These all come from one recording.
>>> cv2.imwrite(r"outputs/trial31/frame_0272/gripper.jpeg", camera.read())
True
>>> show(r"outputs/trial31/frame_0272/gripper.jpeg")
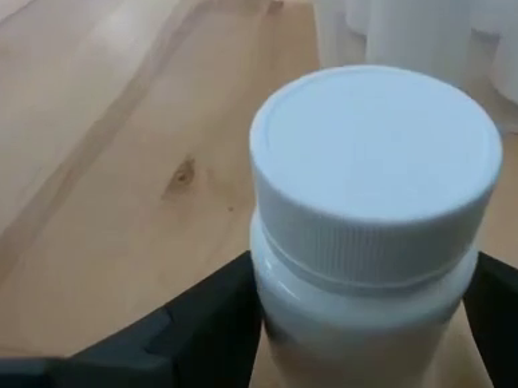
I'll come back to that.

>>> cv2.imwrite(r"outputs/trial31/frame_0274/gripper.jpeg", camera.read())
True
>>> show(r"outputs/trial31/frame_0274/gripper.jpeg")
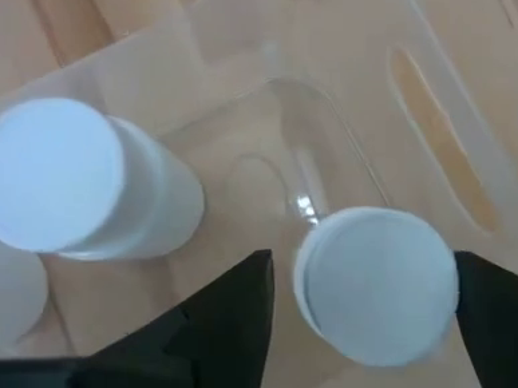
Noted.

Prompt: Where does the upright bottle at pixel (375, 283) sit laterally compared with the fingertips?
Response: 0.1 centimetres to the right

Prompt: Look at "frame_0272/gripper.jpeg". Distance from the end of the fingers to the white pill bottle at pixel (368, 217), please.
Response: 5.5 centimetres

